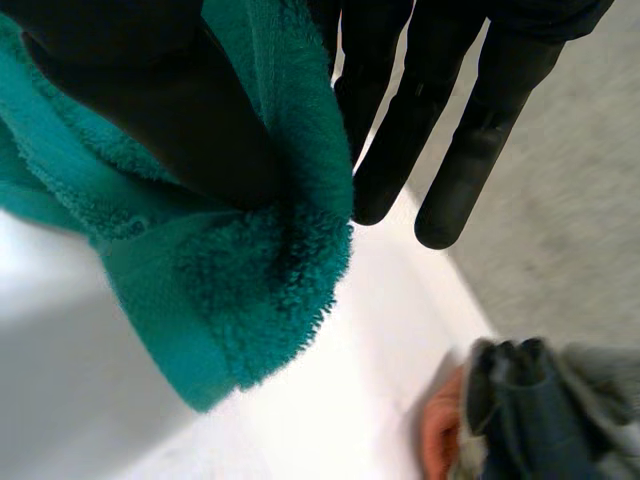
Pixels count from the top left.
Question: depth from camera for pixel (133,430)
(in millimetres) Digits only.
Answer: 195

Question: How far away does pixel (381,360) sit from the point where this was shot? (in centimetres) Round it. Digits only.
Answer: 38

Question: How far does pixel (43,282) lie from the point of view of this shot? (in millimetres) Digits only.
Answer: 201

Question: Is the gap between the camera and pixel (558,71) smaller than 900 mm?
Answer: yes

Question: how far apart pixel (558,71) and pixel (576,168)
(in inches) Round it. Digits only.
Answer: 6

